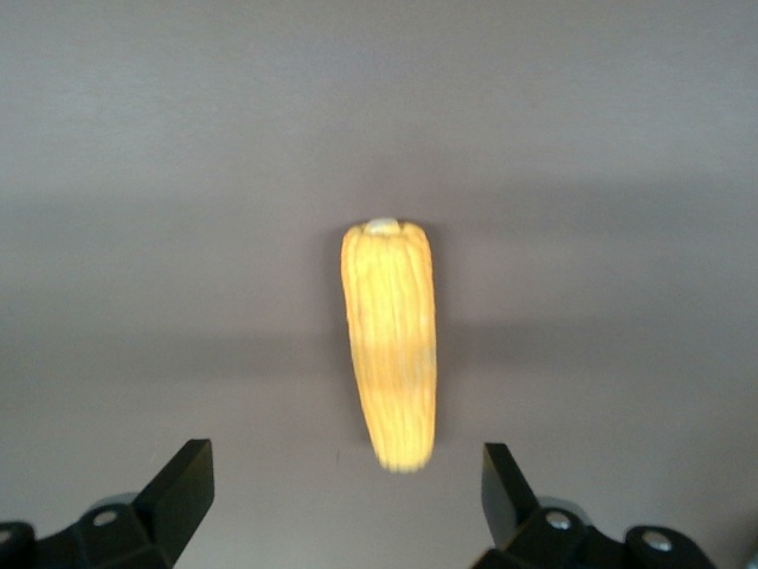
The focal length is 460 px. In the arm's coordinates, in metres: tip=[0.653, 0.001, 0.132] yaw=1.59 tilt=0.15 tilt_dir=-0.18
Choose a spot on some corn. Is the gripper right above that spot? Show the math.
Corn: pixel (392, 337)
Spot straight below the gripper: (365, 351)
Offset right in the picture ≈ 0.015 m
Offset up in the picture ≈ 0.009 m
Picture right, in the arm's axes = (cos(yaw), sin(yaw)) = (cos(1.59), sin(1.59)) = (-0.019, 1.000)
Picture up, in the arm's axes = (-sin(yaw), cos(yaw)) = (-1.000, -0.019)
Move = offset right · picture right + offset up · picture up = 0.015 · (-0.019, 1.000) + 0.009 · (-1.000, -0.019) = (-0.009, 0.015) m
Target = tip + move = (0.653, 0.001) + (-0.009, 0.015) = (0.644, 0.016) m
Length of the move = √((-0.009)² + 0.015²) = 0.017 m
Lined up (within 0.02 m)? 0.017 < 0.02, so yes
